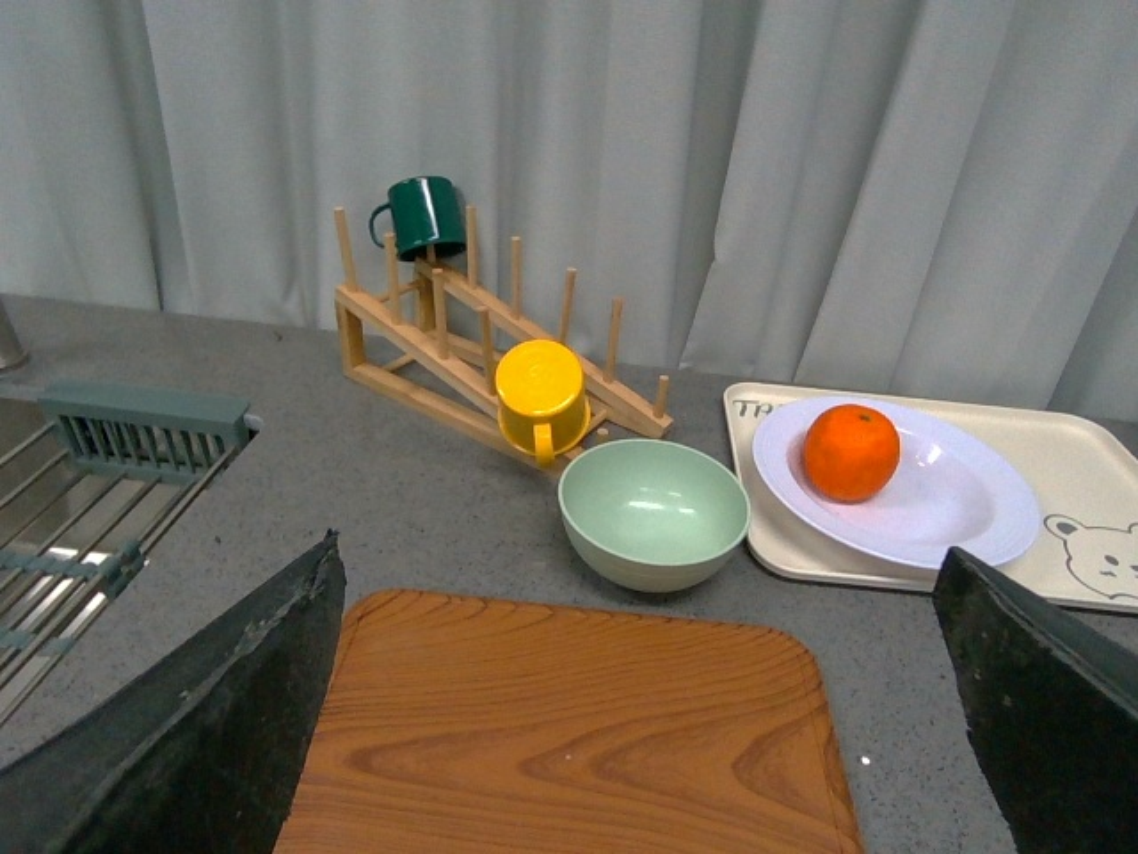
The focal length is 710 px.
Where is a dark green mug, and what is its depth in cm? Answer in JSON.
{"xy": [424, 205], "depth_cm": 67.4}
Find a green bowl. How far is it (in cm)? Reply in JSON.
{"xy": [653, 511], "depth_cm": 55.5}
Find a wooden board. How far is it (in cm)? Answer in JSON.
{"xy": [488, 725], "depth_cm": 39.3}
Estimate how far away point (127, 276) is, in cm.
80.0
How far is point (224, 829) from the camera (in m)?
0.07
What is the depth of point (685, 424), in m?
0.69
